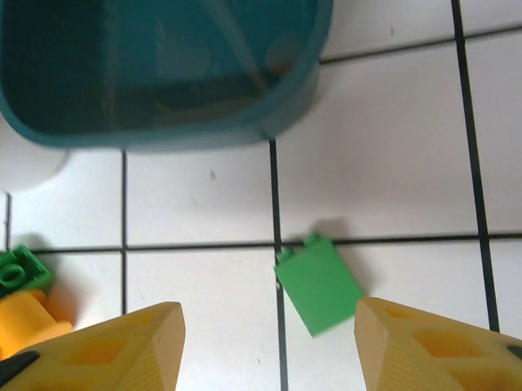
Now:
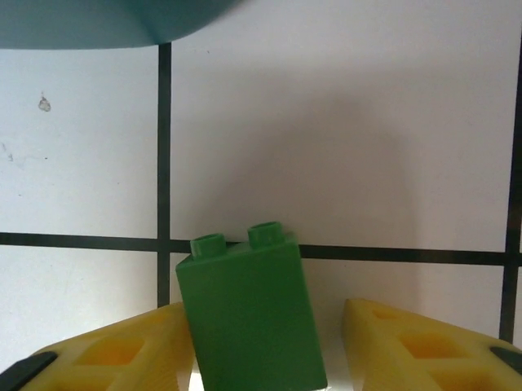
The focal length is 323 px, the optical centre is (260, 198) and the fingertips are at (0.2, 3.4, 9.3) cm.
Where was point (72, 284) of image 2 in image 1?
[230, 269]
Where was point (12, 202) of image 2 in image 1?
[197, 227]
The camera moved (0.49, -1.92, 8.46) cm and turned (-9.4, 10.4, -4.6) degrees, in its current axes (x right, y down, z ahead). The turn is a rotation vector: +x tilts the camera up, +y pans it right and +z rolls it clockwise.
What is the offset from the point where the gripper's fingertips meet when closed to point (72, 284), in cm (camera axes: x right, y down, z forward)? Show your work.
In image 1: (230, 269)
Lens distortion: small
Without the rotation = (230, 269) rotated by (9.4, -10.4, 4.6) degrees = (167, 211)
Disparity in x = 167 - 72 = 95 px
Pixels from centre = 167 - 260 = -93 px
Depth = (focal length · move right - pixels from centre · move ahead) / disparity = (323 · 0.49 - (-93) · 8.46) / 95 = (158.27 - (-786.78)) / 95 = 945.05 / 95 = 9.9 cm
Right of the camera = (x - centre x) · depth / focal length = (72 - 260) · 9.9 / 323 = -5.8 cm
Down from the camera = (y - centre y) · depth / focal length = (284 - 198) · 9.9 / 323 = 2.6 cm
From the fingertips = (right, down, depth) - fingertips = (-5.8, 2.6, 9.9) - (0.2, 3.4, 9.3) = (-6.0, -0.8, 0.6) cm
Would closing now pinch that exact spot? no
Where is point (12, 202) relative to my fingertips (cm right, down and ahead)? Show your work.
In image 1: (197, 227)
Lens distortion: small
Without the rotation = (197, 227) rotated by (9.4, -10.4, 4.6) degrees = (133, 166)
Disparity in x = 133 - 12 = 121 px
Pixels from centre = 133 - 260 = -127 px
Depth = (focal length · move right - pixels from centre · move ahead) / disparity = (323 · 0.49 - (-127) · 8.46) / 121 = (158.27 - (-1074.42)) / 121 = 1232.69 / 121 = 10.2 cm
Right of the camera = (x - centre x) · depth / focal length = (12 - 260) · 10.2 / 323 = -7.8 cm
Down from the camera = (y - centre y) · depth / focal length = (202 - 198) · 10.2 / 323 = 0.1 cm
From the fingertips = (right, down, depth) - fingertips = (-7.8, 0.1, 10.2) - (0.2, 3.4, 9.3) = (-8.0, -3.3, 0.9) cm
Would closing now pinch that exact spot? no
